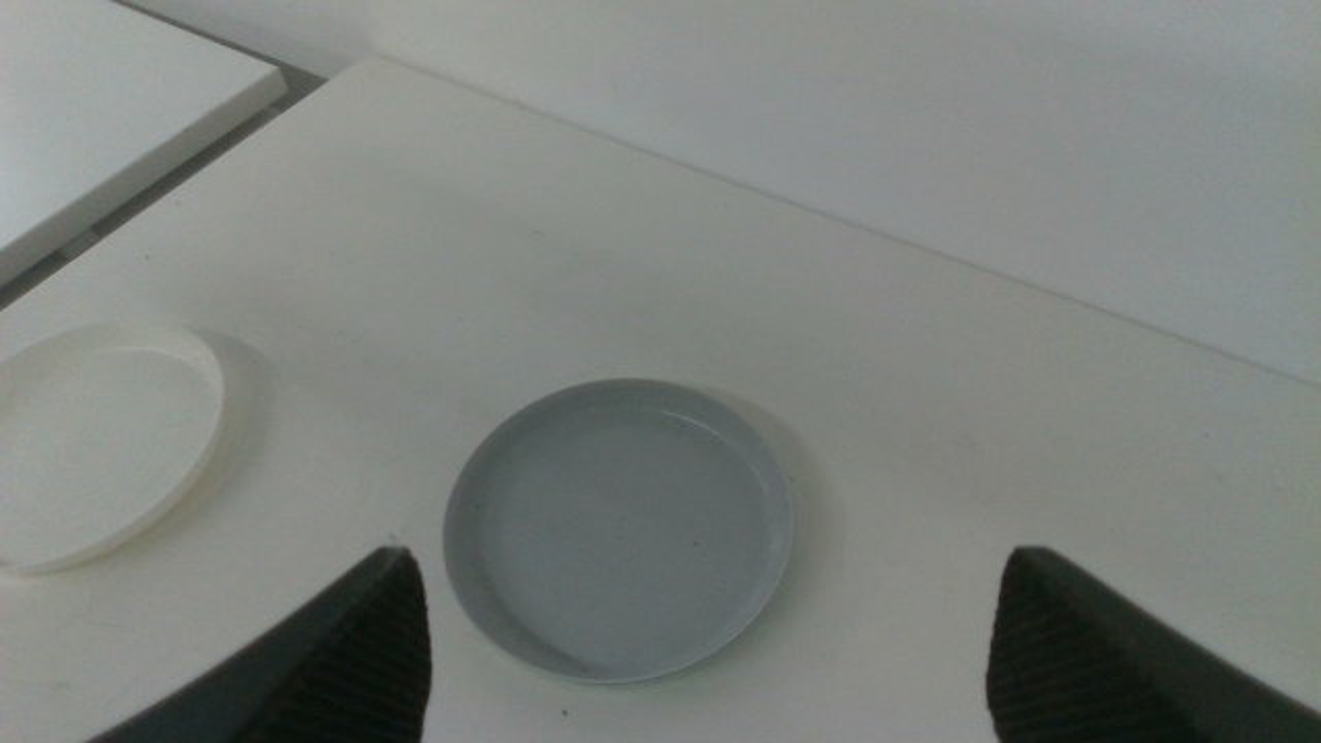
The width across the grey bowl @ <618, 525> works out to 19 cm.
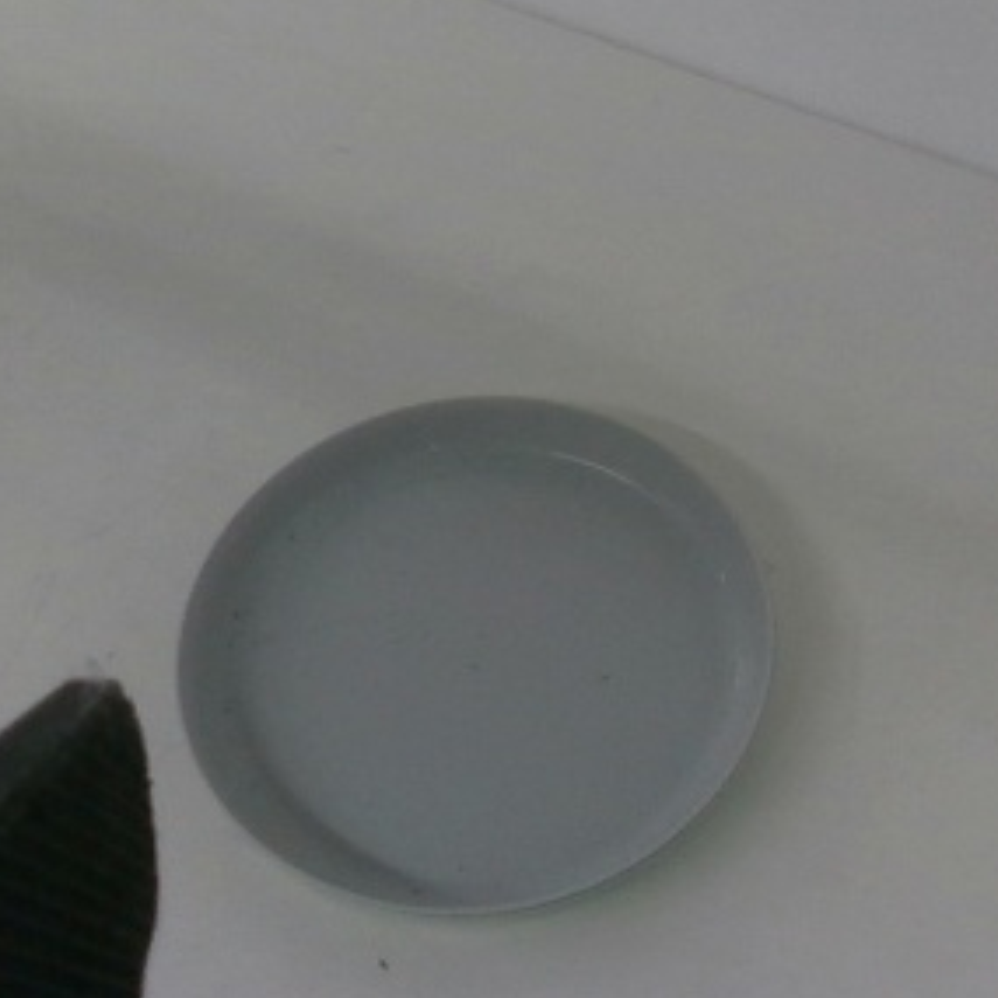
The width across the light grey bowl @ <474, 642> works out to 19 cm.
